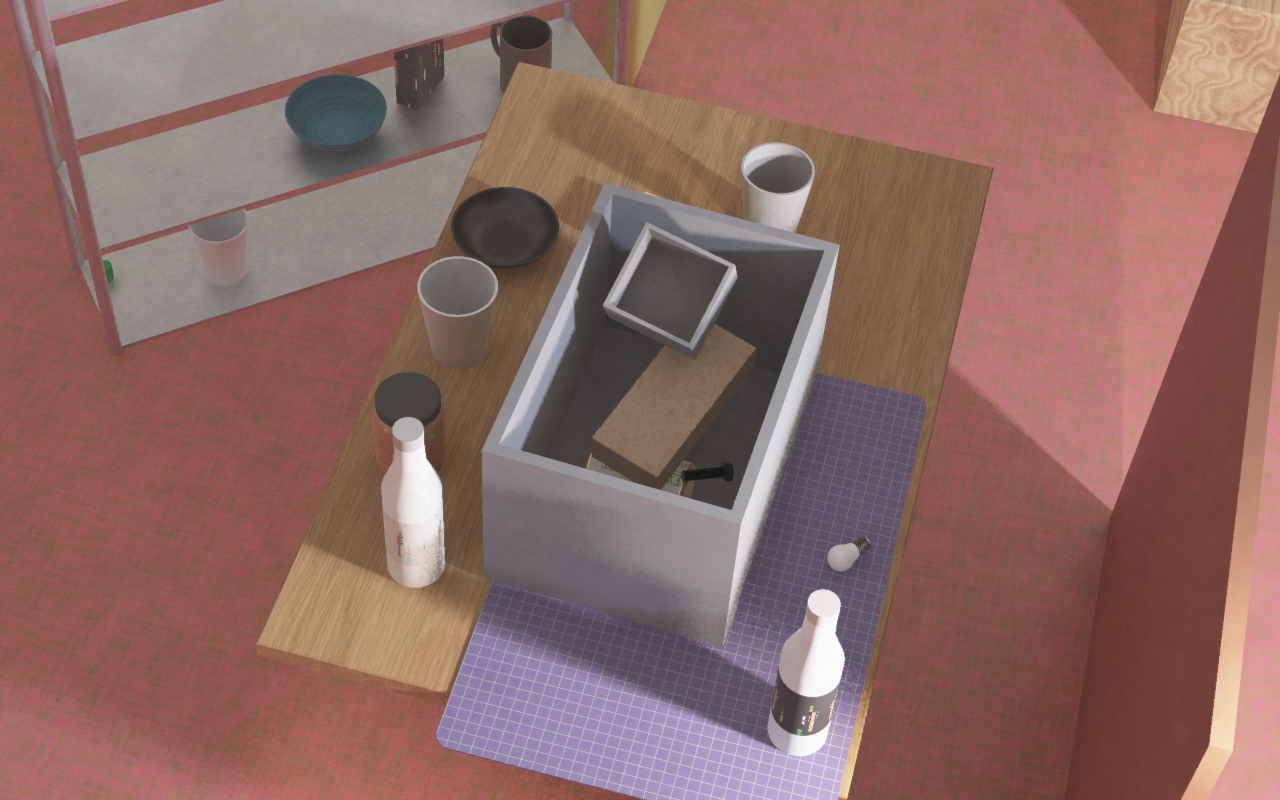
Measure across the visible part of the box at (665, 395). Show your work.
True size ≈ 8.9 cm
Edges: (640, 376), (707, 427)
Size in the image = √((707 − 640)² + (427 − 376)²) = 84 px
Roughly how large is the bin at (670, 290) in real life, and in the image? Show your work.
True size ≈ 11.6 cm
Edges: (623, 266), (718, 314)
Size in the image = √((718 − 623)² + (314 − 266)²) = 106 px
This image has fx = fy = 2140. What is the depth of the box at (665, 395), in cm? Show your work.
Distance = focal length × true size / size in the image = 2140 × 8.9 / 84 = 226.7 cm
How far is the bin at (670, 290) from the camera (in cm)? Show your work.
Distance = focal length × true size / size in the image = 2140 × 11.6 / 106 = 234.2 cm
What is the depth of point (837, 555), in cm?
223.5
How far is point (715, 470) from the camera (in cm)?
222.4
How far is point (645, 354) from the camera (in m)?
2.42
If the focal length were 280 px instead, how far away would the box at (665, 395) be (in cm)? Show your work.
Distance = focal length × true size / size in the image = 280 × 8.9 / 84 = 29.7 cm
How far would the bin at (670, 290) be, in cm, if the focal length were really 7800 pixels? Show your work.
Distance = focal length × true size / size in the image = 7800 × 11.6 / 106 = 853.6 cm
